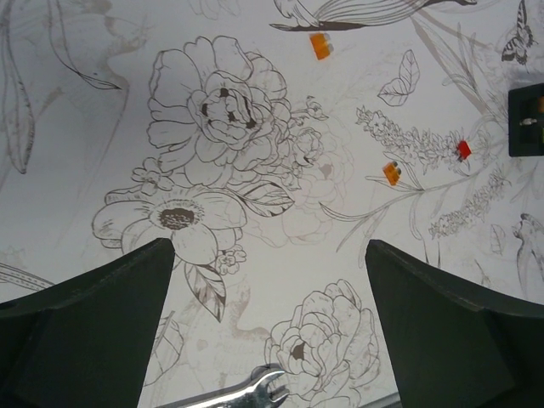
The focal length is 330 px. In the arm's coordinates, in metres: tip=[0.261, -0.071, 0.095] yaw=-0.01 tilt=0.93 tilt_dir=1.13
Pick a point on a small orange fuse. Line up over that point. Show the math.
Small orange fuse: at (392, 170)
Where the gripper would land: (198, 224)
Error right in the picture ≈ 0.190 m
Error up in the picture ≈ 0.041 m
Picture right, in the arm's axes = (cos(yaw), sin(yaw)) = (cos(-0.01), sin(-0.01)) = (1.000, -0.010)
Picture up, in the arm's axes = (-sin(yaw), cos(yaw)) = (0.010, 1.000)
Move = error right × picture right + error up × picture up = 0.190 × (1.000, -0.010) + 0.041 × (0.010, 1.000) = (0.190, 0.039) m
Target = tip + move = (0.261, -0.071) + (0.190, 0.039) = (0.451, -0.032) m
Distance to move = √(0.190² + 0.039²) = 0.194 m
Lined up before the move (within 0.02 m)? 0.194 ≥ 0.02, so no
